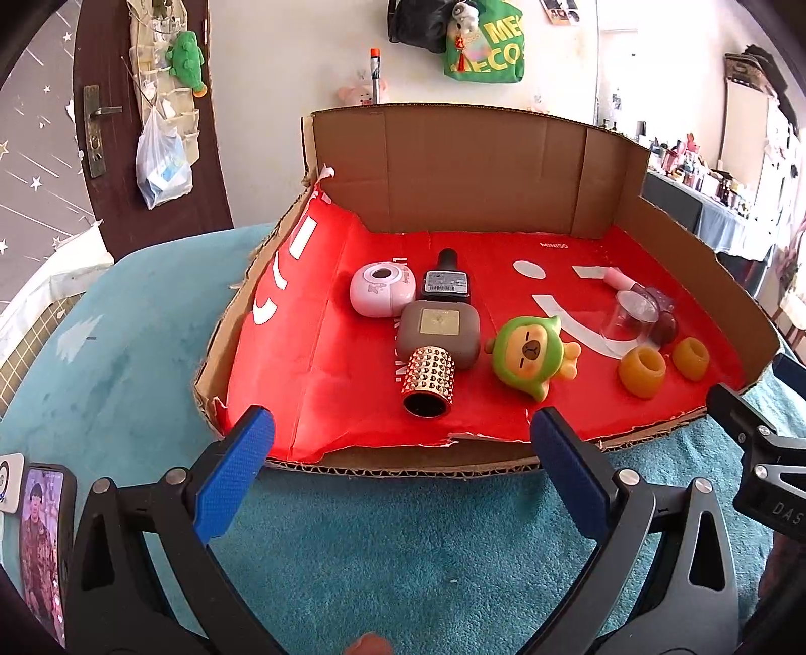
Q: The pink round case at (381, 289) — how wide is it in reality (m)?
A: Maybe 0.044 m.
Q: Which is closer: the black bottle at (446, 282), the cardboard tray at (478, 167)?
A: the black bottle
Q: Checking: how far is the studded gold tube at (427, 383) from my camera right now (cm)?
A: About 14.7 cm from the camera.
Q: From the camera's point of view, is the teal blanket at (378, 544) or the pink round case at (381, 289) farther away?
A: Looks like the pink round case.
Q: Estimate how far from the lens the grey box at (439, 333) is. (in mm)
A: About 176 mm.
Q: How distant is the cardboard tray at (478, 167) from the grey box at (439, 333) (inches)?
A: approx 7.9 in
